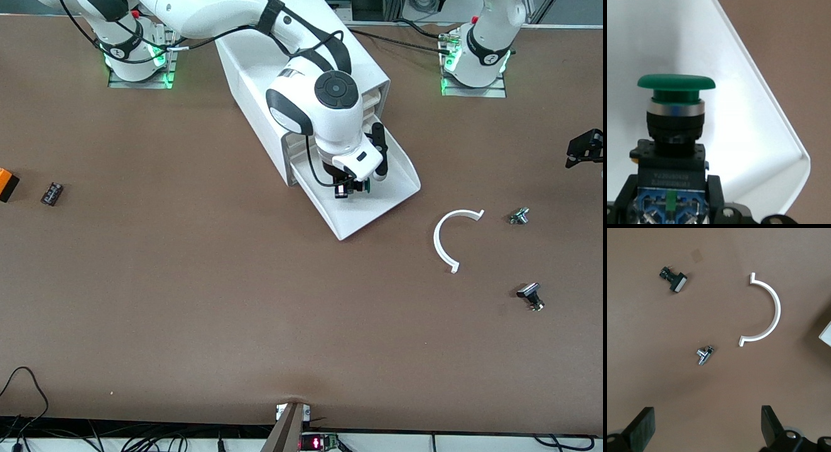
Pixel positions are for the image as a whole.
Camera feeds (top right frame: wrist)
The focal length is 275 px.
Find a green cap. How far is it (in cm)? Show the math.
Position in the image: (675, 82)
Edges: (643, 88), (708, 89)
Span in the image = √((708 - 643)² + (89 - 88)²) = 65 px
Real span ≈ 3.1 cm
Depth = focal length · real span / span in the image = 275 · 3.1 / 65 = 13.1 cm
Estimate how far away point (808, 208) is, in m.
0.306
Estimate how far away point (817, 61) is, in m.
0.297
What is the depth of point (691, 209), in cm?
12.6
